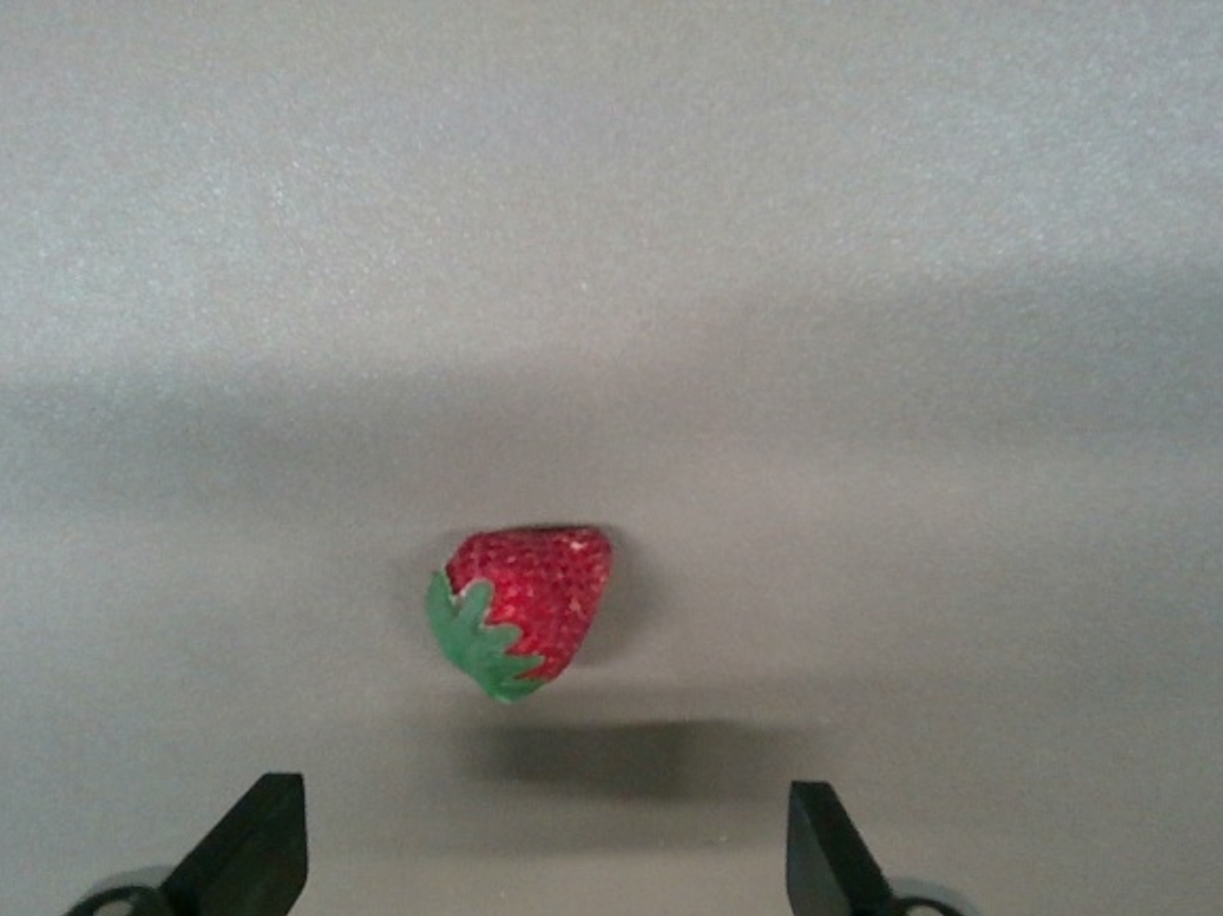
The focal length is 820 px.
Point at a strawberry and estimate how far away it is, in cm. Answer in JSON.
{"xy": [515, 597], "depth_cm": 14.8}
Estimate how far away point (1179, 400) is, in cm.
14.7
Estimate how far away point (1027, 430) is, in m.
0.151
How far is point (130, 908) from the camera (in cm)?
10.5
